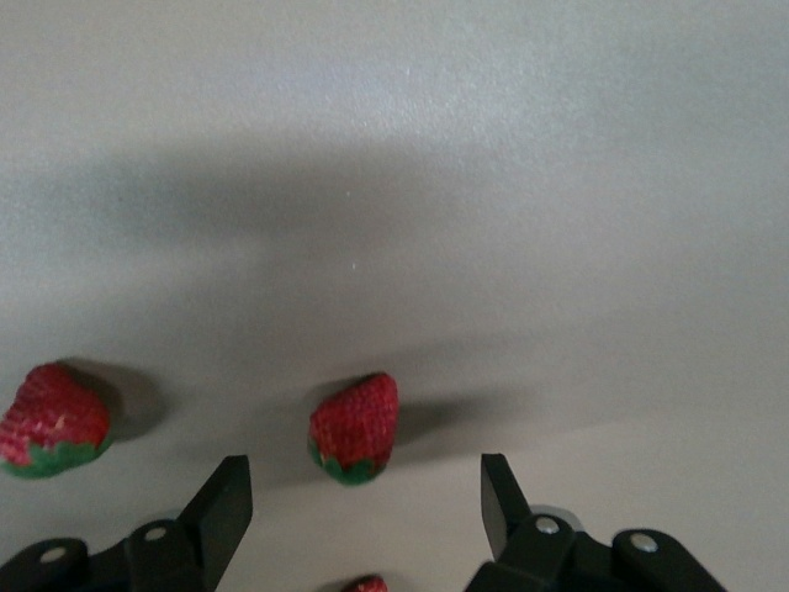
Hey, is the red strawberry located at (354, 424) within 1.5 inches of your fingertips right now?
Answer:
yes
